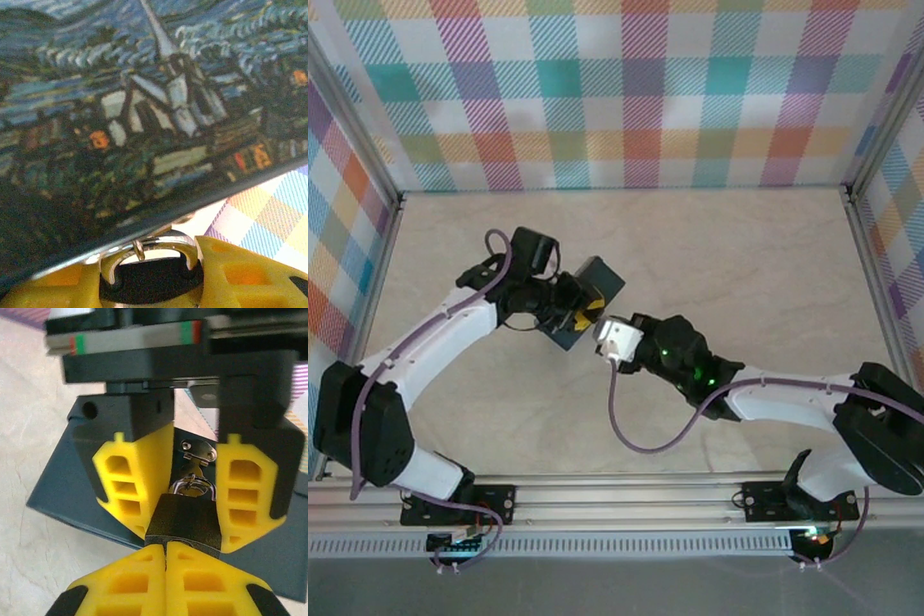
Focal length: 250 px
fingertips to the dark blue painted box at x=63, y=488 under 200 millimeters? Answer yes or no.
yes

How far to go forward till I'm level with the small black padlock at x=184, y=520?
about 15 millimeters

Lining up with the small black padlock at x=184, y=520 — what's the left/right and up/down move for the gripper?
right: 8 millimeters, up: 5 millimeters

